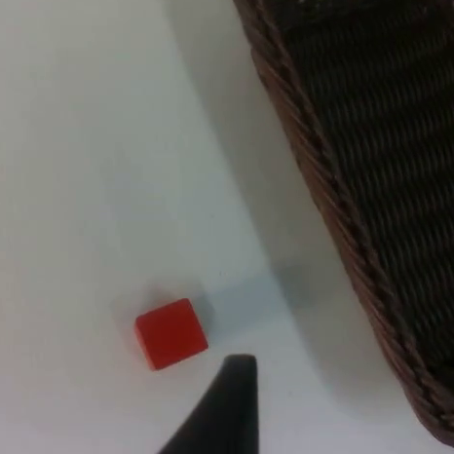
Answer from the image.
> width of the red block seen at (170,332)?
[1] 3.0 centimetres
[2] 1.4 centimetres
1
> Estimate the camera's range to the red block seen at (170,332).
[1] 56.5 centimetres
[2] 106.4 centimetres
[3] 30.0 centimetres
3
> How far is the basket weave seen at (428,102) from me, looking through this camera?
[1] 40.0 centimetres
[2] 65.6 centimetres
1
